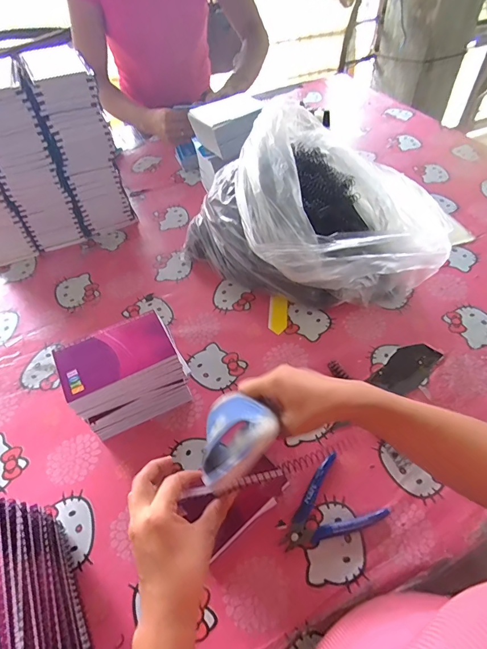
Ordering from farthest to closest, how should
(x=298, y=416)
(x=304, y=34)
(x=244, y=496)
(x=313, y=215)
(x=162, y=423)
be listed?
(x=304, y=34) > (x=313, y=215) > (x=162, y=423) > (x=244, y=496) > (x=298, y=416)

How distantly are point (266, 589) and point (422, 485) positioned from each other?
0.702ft

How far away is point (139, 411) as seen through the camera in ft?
1.573

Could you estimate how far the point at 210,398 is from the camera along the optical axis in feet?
1.753

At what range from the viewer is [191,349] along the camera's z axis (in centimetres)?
58.7

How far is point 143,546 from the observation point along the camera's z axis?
31.1 centimetres

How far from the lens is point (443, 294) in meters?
0.637

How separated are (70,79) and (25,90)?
0.069m

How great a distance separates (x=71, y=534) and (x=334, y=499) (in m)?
0.308

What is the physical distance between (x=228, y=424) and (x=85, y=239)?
1.914ft

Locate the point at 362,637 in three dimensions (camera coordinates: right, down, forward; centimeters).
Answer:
(9.7, 25.5, 30.5)

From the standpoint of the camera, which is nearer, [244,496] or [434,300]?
[244,496]

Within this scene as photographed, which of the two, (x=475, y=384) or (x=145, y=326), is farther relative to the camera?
(x=475, y=384)

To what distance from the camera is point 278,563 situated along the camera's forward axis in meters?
0.405

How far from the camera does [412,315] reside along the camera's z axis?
61.4cm

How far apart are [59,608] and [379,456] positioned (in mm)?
371

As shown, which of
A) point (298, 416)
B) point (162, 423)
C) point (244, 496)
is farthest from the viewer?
point (162, 423)

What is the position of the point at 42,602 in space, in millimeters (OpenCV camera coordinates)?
(-170, 235, 317)

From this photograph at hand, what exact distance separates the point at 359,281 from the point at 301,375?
242mm

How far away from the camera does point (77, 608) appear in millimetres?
365

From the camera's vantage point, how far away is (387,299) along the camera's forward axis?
2.046 ft

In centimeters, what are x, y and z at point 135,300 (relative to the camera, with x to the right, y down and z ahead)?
(-19.2, -4.3, 66.4)

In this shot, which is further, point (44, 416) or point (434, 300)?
point (434, 300)
